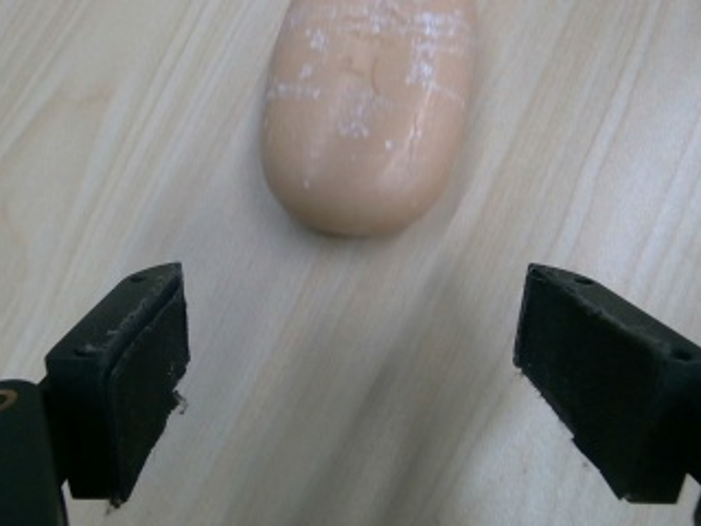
wooden table (x, y):
[12, 132]
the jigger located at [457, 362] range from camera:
Not in view.
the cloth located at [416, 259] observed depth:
No cloth visible.
sensor-to-point [483, 443] distance:
13 centimeters.
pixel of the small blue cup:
No small blue cup in view.
